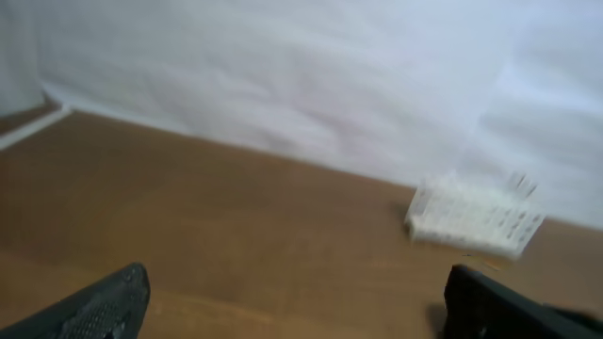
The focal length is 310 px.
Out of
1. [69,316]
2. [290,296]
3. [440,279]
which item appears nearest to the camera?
[69,316]

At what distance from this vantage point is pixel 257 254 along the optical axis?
0.376 metres

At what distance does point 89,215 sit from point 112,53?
377mm

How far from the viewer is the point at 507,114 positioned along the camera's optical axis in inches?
22.69

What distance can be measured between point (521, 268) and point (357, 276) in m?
0.284

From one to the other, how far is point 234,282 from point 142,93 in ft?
1.566

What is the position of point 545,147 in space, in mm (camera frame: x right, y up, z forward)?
(492, 45, 592)

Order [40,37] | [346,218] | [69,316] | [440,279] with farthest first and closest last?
1. [40,37]
2. [346,218]
3. [440,279]
4. [69,316]

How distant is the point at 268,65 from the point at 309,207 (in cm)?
28.0

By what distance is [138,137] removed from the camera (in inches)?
23.36

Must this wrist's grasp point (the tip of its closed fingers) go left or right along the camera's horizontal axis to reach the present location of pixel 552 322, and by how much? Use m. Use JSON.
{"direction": "right", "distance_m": 0.052}

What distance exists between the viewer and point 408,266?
41.5 centimetres

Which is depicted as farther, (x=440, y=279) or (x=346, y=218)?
(x=346, y=218)

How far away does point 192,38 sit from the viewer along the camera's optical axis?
1.867 ft

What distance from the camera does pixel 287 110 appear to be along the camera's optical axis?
612 mm

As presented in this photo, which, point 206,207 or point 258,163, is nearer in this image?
point 206,207

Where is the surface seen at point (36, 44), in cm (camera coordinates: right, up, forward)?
(-51.8, 25.2, 60.7)

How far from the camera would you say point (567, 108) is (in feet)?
1.833

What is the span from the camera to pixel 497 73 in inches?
21.61

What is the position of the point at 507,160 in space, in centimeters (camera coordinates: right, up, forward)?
(43.0, 2.0, 61.2)

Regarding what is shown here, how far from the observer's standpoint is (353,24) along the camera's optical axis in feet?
1.748

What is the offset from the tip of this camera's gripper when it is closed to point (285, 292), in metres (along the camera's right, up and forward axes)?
(-0.010, -0.098, 0.238)

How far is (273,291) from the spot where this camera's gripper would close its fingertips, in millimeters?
255

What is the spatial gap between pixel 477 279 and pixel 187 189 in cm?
44.5

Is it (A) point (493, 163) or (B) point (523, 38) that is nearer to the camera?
(B) point (523, 38)

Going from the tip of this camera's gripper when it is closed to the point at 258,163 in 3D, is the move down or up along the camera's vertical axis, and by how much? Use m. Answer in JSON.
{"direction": "up", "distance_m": 0.049}

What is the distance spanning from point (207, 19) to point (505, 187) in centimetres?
68.1
